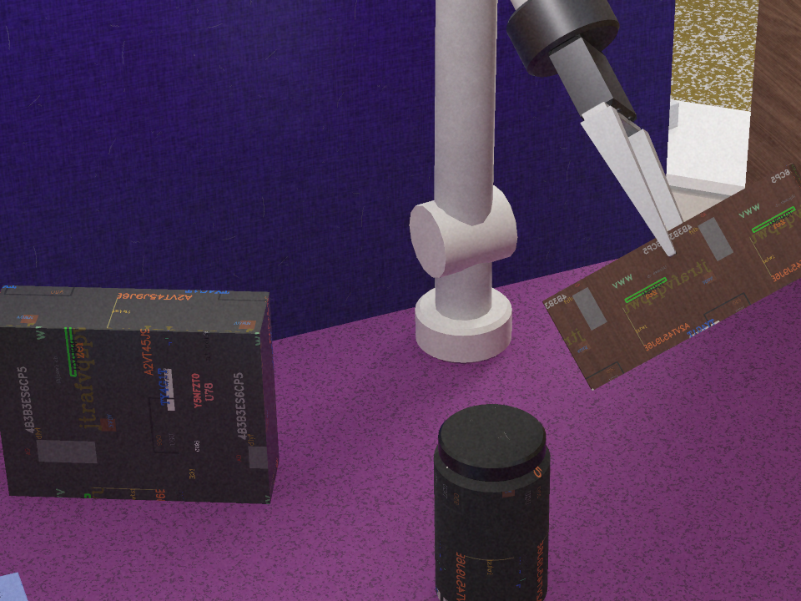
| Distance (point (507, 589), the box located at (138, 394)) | 32 cm. |
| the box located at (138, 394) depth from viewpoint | 167 cm. |
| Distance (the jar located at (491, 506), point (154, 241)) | 62 cm. |
